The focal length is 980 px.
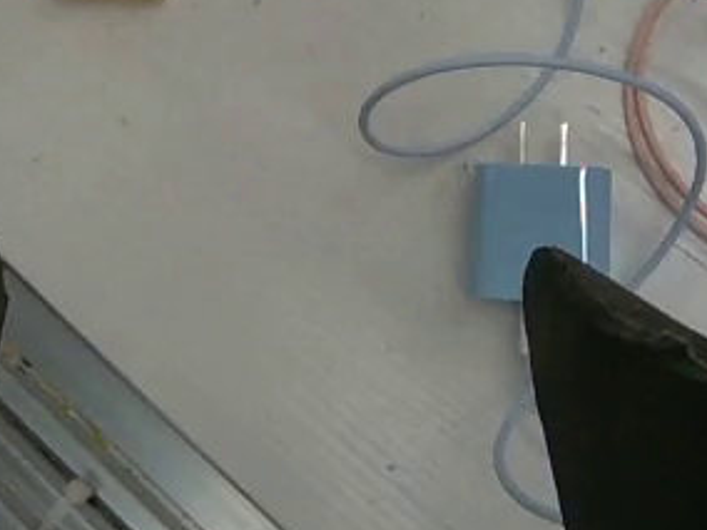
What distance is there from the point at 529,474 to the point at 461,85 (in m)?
0.128

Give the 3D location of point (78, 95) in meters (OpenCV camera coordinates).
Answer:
(-0.103, -0.063, 0.356)

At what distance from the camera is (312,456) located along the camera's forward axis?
339 mm

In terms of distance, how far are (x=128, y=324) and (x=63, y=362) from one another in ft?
0.102

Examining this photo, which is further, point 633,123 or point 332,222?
point 332,222

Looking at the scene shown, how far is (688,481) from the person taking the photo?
0.302 ft

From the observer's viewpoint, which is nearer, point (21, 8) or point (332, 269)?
point (332, 269)

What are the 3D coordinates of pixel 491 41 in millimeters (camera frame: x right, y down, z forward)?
(46, -76, 325)

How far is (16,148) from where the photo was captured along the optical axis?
0.361m

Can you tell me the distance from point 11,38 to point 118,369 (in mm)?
133

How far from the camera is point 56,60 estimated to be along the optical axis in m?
0.358

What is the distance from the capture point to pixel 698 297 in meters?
0.313

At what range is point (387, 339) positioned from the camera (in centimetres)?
33.3

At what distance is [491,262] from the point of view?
299mm

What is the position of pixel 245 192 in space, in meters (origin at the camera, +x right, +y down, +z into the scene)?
(-0.038, -0.026, 0.343)

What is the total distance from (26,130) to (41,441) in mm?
116

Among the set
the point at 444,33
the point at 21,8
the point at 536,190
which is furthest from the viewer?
the point at 21,8

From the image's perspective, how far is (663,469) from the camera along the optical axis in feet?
0.322

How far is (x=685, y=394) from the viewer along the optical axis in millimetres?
94

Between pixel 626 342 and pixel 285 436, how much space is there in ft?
0.798

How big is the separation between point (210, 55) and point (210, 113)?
21 millimetres

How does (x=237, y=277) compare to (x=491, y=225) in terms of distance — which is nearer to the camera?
(x=491, y=225)

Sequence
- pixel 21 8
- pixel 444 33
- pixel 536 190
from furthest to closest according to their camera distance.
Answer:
pixel 21 8
pixel 444 33
pixel 536 190
